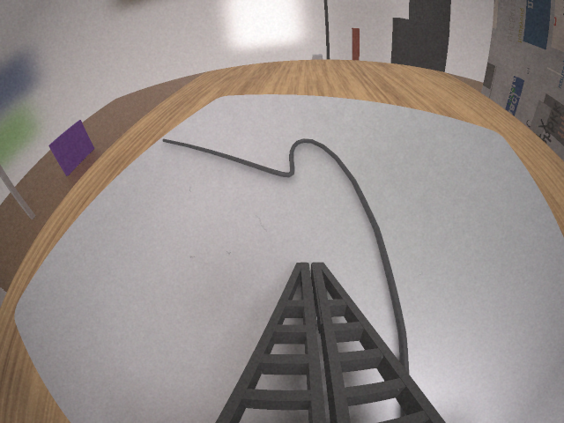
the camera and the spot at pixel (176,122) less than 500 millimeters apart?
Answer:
yes
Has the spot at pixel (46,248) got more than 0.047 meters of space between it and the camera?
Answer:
yes
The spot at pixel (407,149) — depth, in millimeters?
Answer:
Roughly 150 millimeters.
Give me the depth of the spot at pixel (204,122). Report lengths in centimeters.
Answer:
Close to 21.6 centimeters.
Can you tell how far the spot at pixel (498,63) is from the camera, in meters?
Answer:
Estimated at 0.309 meters.
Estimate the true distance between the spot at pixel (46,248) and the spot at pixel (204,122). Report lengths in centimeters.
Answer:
It's about 19.1 centimeters.
